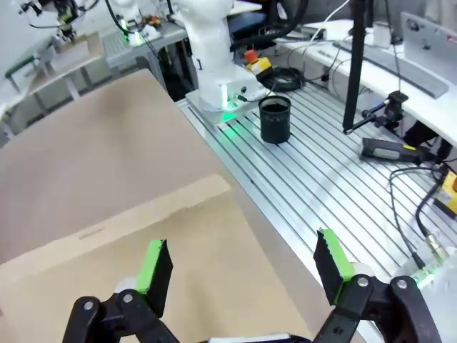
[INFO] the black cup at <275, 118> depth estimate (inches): 24.2
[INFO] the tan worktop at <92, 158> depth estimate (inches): 19.8
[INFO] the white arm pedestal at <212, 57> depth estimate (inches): 26.1
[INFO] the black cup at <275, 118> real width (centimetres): 7.3
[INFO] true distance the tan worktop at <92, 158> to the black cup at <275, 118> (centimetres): 43.2
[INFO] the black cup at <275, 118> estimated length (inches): 5.0
